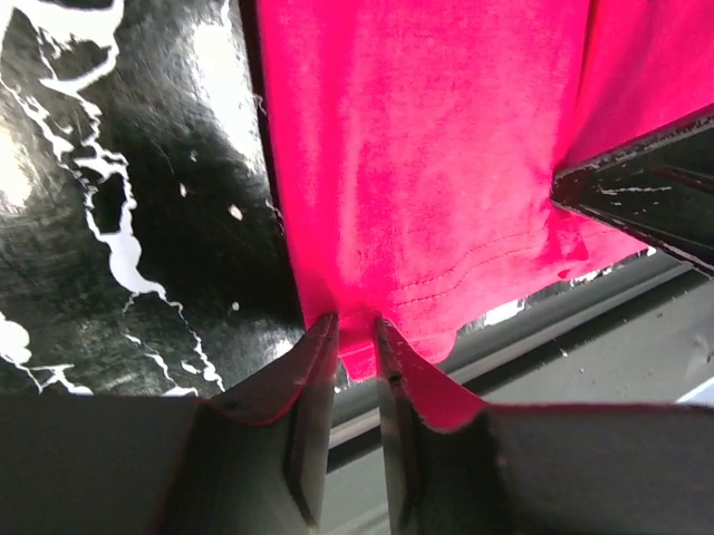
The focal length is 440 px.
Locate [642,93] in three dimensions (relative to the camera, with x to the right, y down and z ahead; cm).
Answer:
(11.1, -7.0, 16.8)

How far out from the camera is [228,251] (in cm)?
12.5

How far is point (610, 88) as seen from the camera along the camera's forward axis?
159mm

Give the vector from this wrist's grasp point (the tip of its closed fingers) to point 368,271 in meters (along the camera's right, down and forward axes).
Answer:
(0.005, -0.019, -0.008)

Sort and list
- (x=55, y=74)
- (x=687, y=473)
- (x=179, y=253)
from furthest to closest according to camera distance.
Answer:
(x=179, y=253)
(x=55, y=74)
(x=687, y=473)

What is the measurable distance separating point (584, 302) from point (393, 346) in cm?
16.0

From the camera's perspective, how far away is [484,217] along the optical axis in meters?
0.155

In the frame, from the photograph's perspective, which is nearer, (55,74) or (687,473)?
(687,473)

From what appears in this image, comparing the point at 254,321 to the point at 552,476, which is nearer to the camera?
the point at 552,476

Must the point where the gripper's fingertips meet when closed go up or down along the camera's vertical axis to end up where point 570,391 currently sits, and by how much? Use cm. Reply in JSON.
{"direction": "down", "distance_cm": 5.3}

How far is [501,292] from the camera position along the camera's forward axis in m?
0.174

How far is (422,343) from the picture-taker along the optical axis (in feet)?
0.540

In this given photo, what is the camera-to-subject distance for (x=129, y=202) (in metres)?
0.107

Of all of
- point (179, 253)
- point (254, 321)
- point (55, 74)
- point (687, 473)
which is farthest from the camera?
point (254, 321)

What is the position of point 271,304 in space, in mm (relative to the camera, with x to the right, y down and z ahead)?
(-28, 11, 139)

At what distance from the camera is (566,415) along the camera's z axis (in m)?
0.034

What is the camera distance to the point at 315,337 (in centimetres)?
12.2

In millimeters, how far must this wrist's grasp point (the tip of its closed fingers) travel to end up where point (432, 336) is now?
34

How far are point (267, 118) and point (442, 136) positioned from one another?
0.054 meters

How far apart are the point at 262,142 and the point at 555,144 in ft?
0.345

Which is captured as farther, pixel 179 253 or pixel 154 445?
pixel 179 253

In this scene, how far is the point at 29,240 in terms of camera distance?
100mm

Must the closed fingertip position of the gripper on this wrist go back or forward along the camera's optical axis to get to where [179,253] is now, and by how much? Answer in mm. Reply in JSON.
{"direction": "back", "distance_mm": 31}

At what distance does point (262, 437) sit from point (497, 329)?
16.5 cm

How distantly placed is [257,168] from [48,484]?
0.321ft

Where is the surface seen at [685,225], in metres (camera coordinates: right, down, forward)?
(0.108, -0.015, 0.143)

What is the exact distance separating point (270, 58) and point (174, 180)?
0.126 feet
